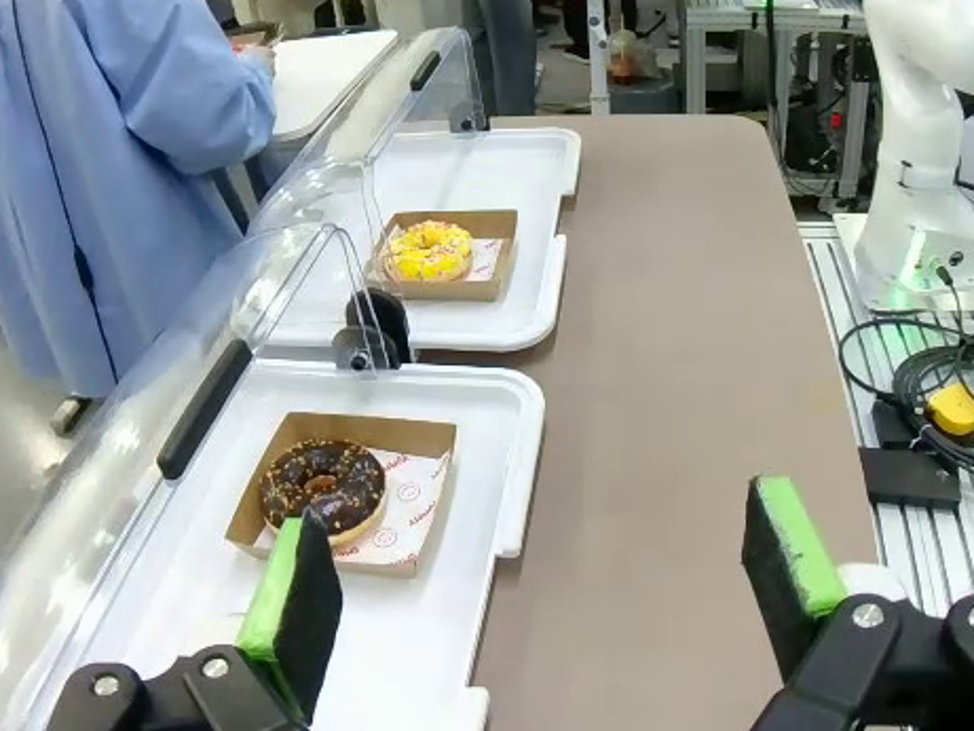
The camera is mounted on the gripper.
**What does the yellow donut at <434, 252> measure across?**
Approximately 86 mm.

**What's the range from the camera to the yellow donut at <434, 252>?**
Somewhere near 768 mm.

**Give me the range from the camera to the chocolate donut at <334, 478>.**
Close to 542 mm.

